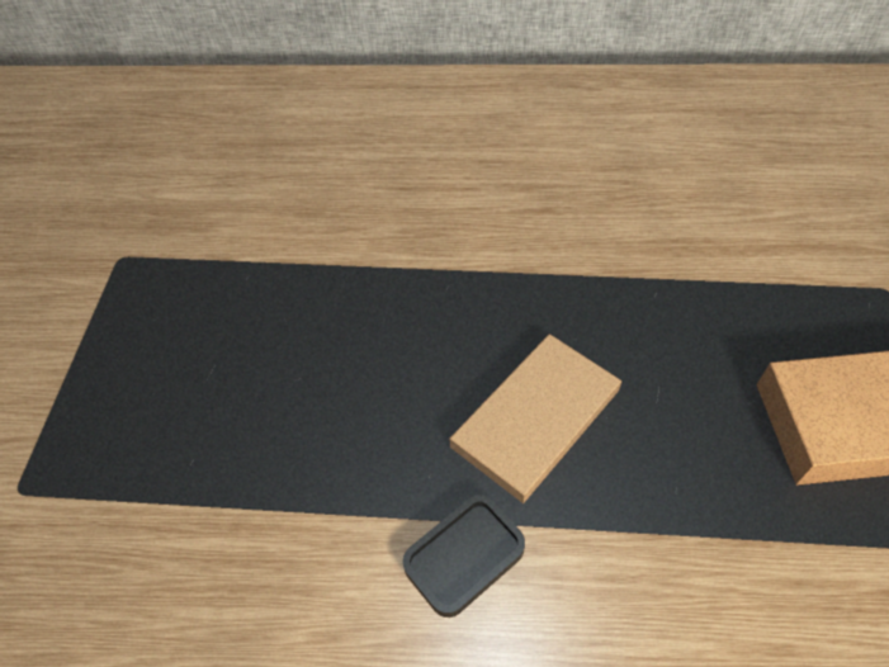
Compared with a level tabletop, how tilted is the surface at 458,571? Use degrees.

0 deg

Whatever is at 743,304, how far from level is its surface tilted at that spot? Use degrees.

0 deg

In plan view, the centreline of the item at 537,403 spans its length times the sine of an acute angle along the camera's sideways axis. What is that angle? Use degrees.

44 deg

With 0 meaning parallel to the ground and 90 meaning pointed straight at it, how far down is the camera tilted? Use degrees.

55 deg

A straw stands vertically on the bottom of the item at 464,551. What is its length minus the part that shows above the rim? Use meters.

0.008 m

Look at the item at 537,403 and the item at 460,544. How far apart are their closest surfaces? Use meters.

0.015 m

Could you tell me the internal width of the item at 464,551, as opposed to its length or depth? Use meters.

0.040 m

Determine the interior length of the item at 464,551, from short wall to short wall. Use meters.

0.063 m

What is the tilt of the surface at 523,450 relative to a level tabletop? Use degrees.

0 deg

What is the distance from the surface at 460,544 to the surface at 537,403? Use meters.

0.111 m

